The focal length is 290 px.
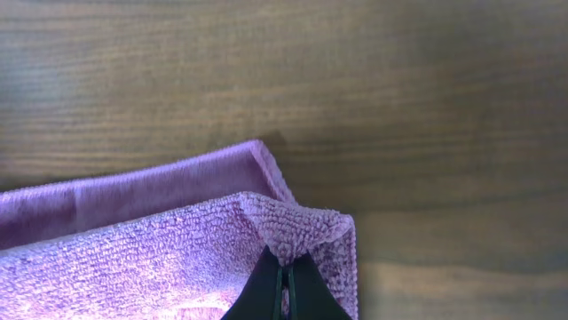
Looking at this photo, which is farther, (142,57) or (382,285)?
(142,57)

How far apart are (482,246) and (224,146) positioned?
0.156 meters

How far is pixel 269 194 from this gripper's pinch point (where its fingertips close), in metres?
0.071

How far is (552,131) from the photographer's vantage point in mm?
158

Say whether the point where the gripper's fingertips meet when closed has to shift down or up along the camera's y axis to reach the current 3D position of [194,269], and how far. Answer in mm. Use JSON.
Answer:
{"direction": "down", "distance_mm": 18}

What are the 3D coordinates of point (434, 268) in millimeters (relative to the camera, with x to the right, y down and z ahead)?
(82, 59, 152)

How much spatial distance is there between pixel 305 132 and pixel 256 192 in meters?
0.048

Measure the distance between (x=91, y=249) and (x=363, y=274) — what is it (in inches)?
5.38

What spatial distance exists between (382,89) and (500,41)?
0.076 m

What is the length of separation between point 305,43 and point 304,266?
15.7 centimetres

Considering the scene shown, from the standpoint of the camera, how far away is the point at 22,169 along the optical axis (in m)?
0.202

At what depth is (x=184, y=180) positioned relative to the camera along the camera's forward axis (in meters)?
0.175

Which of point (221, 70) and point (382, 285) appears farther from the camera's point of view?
point (221, 70)

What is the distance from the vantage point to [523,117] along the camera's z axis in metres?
0.162

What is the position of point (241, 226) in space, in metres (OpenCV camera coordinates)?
(-0.017, 0.029, 0.126)

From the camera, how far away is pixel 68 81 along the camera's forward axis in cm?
21.3

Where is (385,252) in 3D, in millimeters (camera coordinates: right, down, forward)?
(57, 51, 157)

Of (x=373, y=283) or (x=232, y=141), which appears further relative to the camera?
(x=232, y=141)

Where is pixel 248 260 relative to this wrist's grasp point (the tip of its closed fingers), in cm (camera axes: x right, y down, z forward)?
(-1.5, 1.2, 3.7)

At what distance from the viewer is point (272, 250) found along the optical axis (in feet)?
0.276

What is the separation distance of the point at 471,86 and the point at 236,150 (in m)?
0.145

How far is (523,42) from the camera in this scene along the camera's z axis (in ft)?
0.561

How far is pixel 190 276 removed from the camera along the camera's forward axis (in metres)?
0.139

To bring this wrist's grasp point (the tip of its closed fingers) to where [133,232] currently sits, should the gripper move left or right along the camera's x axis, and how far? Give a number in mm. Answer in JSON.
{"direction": "left", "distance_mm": 67}

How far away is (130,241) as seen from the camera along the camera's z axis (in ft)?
0.431
